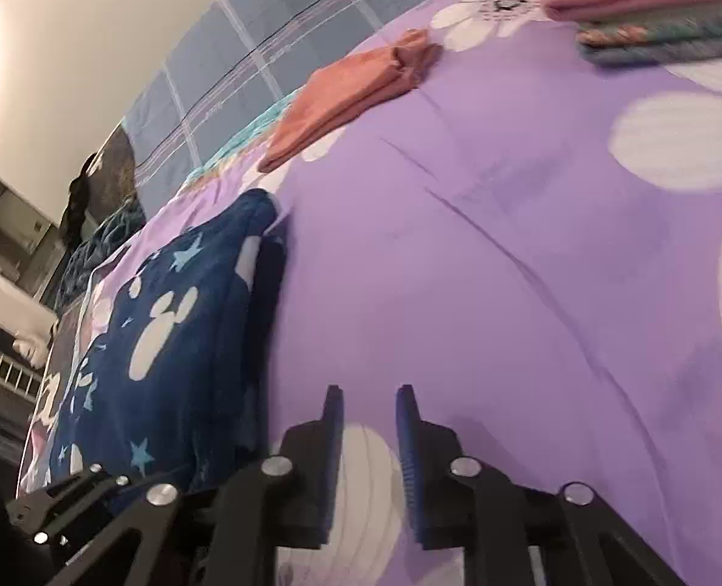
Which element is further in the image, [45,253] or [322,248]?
[45,253]

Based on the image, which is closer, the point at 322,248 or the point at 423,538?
the point at 423,538

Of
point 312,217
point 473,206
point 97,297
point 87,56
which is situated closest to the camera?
point 473,206

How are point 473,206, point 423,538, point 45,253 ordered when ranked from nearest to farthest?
1. point 423,538
2. point 473,206
3. point 45,253

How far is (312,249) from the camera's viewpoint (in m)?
0.24

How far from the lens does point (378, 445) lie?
14.1 cm

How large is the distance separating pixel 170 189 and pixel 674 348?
3.935 feet

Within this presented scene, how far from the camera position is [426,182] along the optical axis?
0.654 feet

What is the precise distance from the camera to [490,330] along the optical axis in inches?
5.12

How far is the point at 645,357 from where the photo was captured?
0.09 meters

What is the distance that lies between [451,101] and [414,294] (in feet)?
0.54

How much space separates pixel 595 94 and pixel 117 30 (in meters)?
1.57

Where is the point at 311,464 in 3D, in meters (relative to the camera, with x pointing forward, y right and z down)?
(0.082, -0.012, 0.041)

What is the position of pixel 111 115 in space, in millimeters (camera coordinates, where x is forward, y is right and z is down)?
(1175, -1039, -743)

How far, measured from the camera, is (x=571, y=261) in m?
0.12

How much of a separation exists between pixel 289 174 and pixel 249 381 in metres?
0.22

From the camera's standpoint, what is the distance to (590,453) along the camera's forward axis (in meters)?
0.09

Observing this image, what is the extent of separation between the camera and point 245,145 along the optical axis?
0.86 m

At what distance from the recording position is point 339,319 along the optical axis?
190 millimetres

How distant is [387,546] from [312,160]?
31.0 cm

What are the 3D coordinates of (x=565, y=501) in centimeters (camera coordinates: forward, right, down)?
(6.2, 4.4, 4.4)

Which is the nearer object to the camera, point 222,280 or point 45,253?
point 222,280

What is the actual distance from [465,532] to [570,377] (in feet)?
0.20
